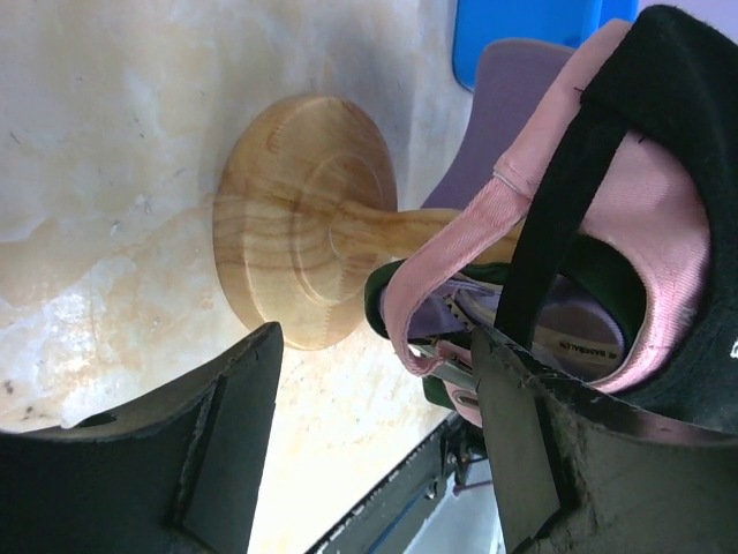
Euclidean the spot at <264, 170>–the stand near <301, 221>: 3.3 cm.
estimated depth of the pink cap near <646, 221>: 13.5 cm.
closest between the stand near <301, 221> and the spot at <529, 354>: The spot at <529, 354>.
more distant of the spot at <522, 216> / the lavender brim near <507, 104>: The lavender brim near <507, 104>.
the spot at <264, 170> distance to camera: 21.7 cm.
the spot at <65, 36> distance from viewpoint: 15.6 cm.
greater camera distance (the spot at <573, 122>, the spot at <277, 67>): The spot at <277, 67>.
